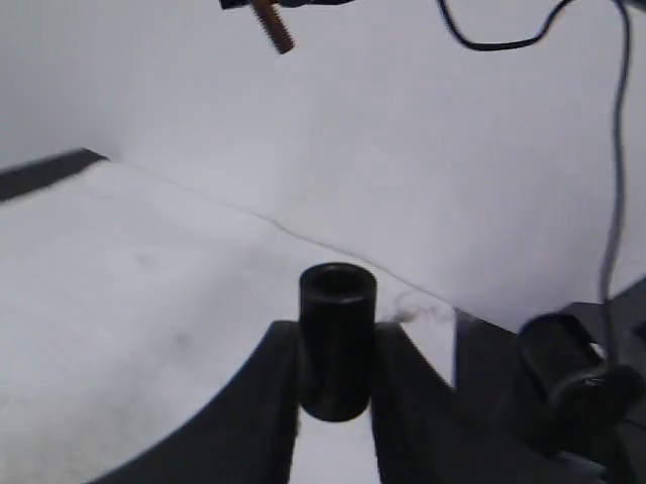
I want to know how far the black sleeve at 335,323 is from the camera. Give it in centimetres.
About 10.4 cm.
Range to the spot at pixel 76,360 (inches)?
The depth is 18.1 in.
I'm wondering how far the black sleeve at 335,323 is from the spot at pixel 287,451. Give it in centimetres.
~2.8 cm
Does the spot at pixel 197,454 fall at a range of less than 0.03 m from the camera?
no
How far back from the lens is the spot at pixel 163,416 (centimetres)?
Depth: 43.4 cm.
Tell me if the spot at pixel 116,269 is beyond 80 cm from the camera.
no
